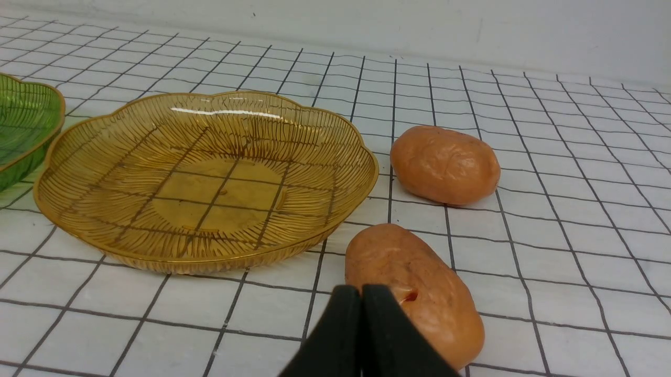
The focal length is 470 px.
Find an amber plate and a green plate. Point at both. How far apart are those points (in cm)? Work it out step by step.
Amber plate: at (203, 184), depth ~ 40.3 cm
Green plate: at (31, 100), depth ~ 44.6 cm
Gap in the image plane ~ 19.1 cm
Depth gap = 44.6 - 40.3 = 4.3 cm
Total distance = sqrt(gap in the image plane**2 + depth gap**2) = sqrt(19.1**2 + 4.3**2) = 19.6 cm
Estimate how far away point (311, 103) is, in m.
0.570
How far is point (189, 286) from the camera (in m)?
0.309
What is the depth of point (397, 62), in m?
0.717
